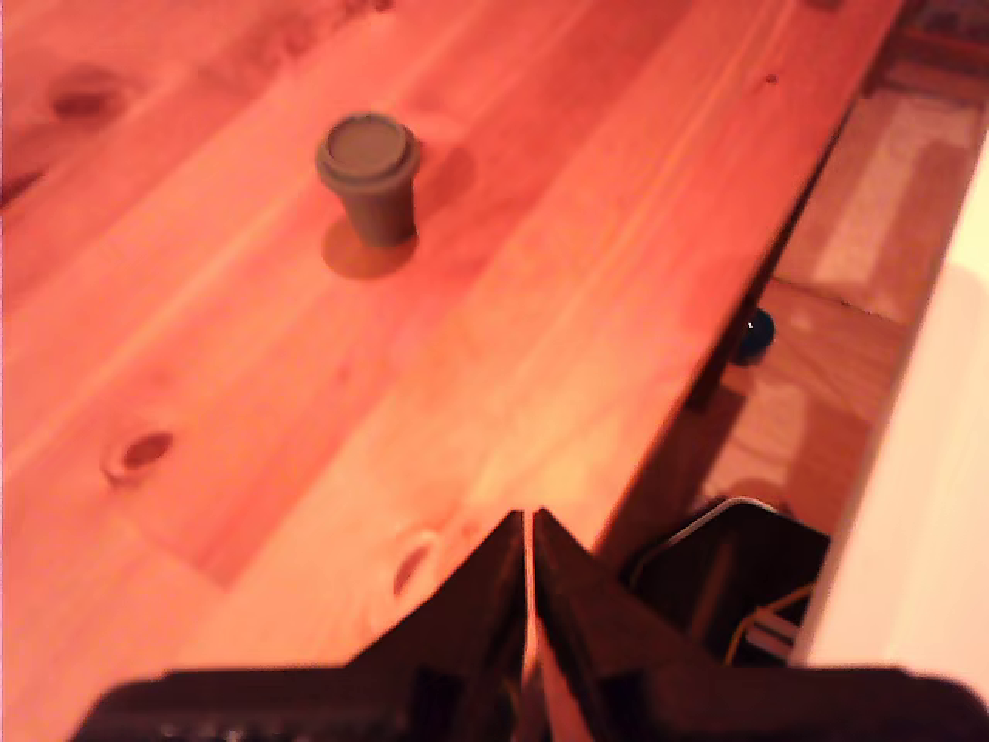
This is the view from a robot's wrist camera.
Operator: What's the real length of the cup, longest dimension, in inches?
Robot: 2 inches
